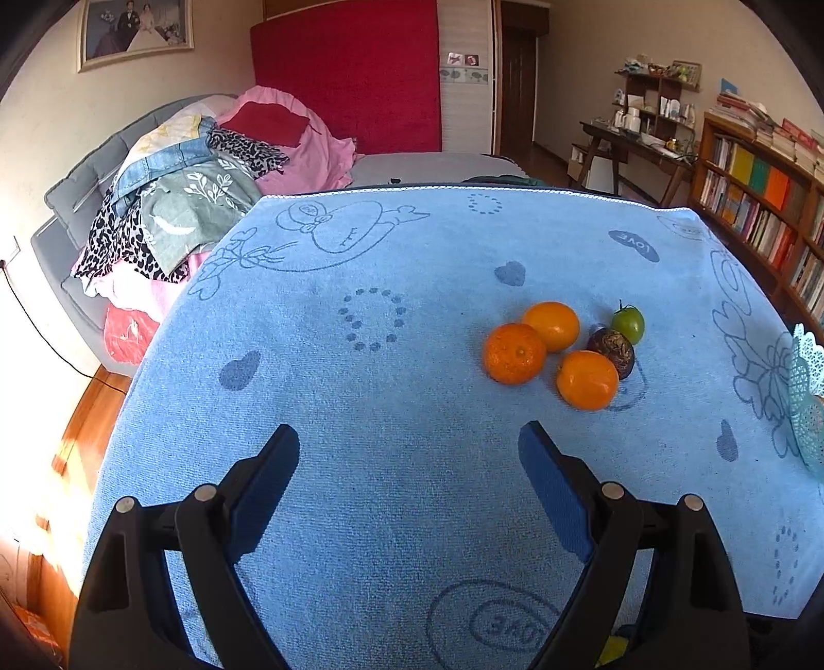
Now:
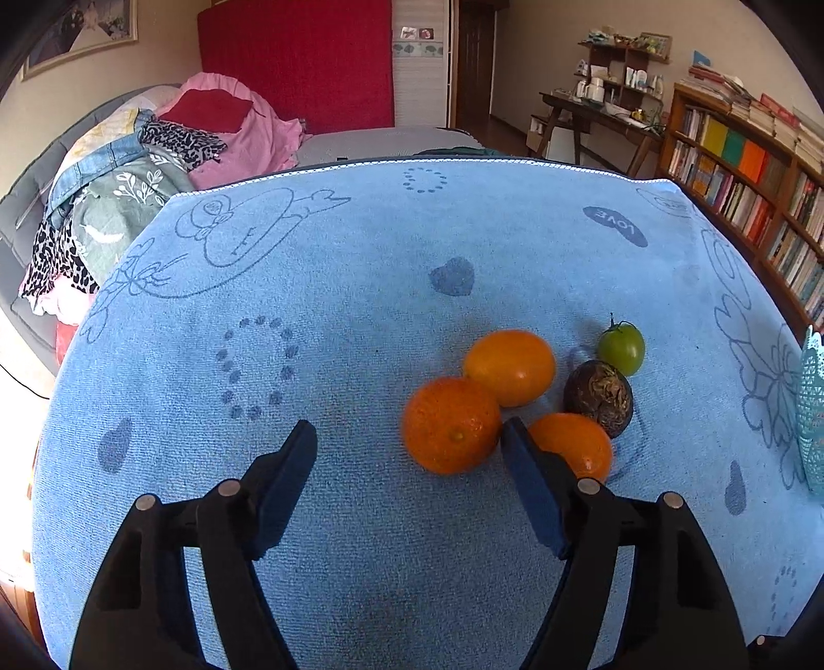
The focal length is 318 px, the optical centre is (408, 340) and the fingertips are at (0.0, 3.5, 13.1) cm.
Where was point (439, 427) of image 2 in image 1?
[509, 346]
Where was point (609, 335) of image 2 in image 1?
[618, 315]
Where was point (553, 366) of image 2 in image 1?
[579, 327]
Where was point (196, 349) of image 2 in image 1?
[320, 306]
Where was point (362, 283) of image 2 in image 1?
[447, 272]
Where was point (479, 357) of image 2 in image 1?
[531, 316]
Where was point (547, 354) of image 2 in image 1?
[575, 318]
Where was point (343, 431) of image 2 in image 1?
[442, 358]
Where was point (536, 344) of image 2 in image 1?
[568, 311]
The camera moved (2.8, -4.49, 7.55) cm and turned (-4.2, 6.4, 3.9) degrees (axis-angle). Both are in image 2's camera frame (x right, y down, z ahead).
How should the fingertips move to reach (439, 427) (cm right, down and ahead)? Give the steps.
Match in image 1: (509, 346)
Lens distortion: small
Without the rotation = (509, 346) rotated by (4.2, -6.4, -3.9) degrees = (471, 317)
Shift in y = 317 - 427 = -110 px
Pixels from centre = 317 - 340 = -23 px
Depth = (focal length * move down - pixels from centre * move ahead) / shift = (318 * (-4.49) - (-23) * 7.55) / (-110) = (-1427.82 - (-173.65)) / (-110) = -1254.17 / (-110) = 11.4 cm
Right of the camera ≈ 1.1 cm
Down from the camera ≈ 3.3 cm
Offset = (right, down, depth) - fingertips = (1.1, 3.3, 11.4) - (0.0, 3.5, 13.1) = (1.1, -0.2, -1.7) cm
Would the fingertips close on that exact spot? yes
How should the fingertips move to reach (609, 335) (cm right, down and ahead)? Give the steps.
Match in image 1: (618, 315)
Lens distortion: too large to triangulate
Estimated depth ≈ 15.2 cm
Right of the camera ≈ 11.2 cm
Down from the camera ≈ -0.3 cm
Offset = (right, down, depth) - fingertips = (11.2, -0.3, 15.2) - (0.0, 3.5, 13.1) = (11.2, -3.8, 2.1) cm
Would the fingertips close on that exact spot? no
